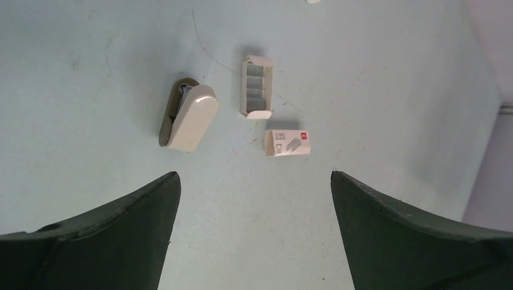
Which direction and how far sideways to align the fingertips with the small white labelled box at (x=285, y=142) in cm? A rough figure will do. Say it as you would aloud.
right by three centimetres
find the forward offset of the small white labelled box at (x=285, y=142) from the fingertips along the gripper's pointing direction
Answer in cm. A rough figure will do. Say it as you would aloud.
eleven centimetres
